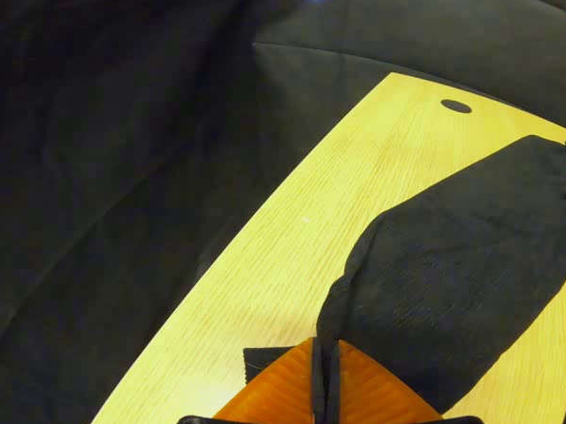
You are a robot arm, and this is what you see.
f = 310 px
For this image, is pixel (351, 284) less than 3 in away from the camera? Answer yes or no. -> no
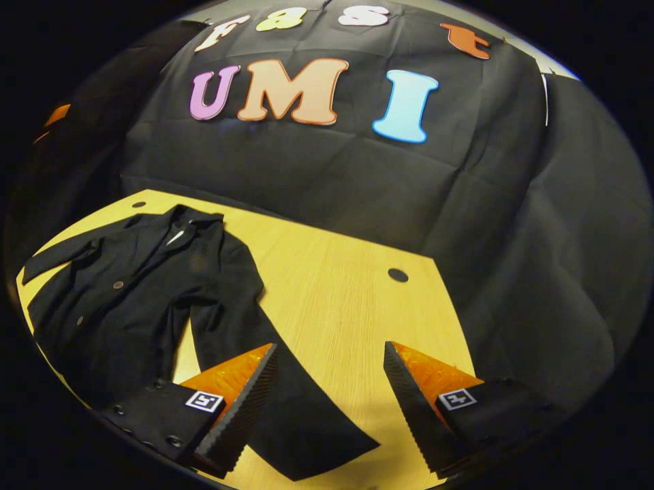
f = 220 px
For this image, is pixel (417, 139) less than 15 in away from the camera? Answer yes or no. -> no
